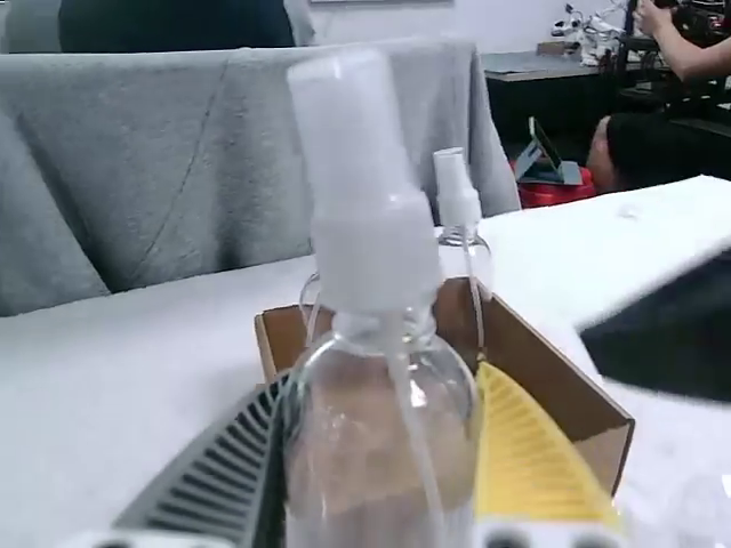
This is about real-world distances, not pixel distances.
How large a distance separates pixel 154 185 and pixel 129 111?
0.065 m

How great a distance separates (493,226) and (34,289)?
42.3 centimetres

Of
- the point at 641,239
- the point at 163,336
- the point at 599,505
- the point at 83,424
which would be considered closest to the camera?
the point at 599,505

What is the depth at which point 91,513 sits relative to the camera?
252mm

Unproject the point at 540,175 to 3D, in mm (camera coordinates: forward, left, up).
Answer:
(1401, -473, 272)

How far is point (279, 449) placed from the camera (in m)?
0.099

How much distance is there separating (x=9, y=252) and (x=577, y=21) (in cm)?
192.4

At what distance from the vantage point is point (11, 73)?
0.336 meters

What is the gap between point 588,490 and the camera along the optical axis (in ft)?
0.279

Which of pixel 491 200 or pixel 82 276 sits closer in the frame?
pixel 82 276

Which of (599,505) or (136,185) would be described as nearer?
(599,505)

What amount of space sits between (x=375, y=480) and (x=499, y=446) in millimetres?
24

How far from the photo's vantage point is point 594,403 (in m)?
0.259

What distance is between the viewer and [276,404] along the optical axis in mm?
108

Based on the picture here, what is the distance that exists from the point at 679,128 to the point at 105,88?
1368 millimetres

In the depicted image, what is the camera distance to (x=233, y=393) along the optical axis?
0.326m

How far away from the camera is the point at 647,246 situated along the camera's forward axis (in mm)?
488

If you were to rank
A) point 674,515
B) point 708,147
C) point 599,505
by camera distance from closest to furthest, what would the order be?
point 599,505, point 674,515, point 708,147

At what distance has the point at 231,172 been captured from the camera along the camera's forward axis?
0.436 meters

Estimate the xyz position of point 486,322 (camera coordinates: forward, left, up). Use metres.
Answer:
(0.341, -0.079, -0.031)

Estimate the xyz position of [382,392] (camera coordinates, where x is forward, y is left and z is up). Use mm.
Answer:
(97, -3, -22)

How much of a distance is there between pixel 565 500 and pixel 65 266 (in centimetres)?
43.3
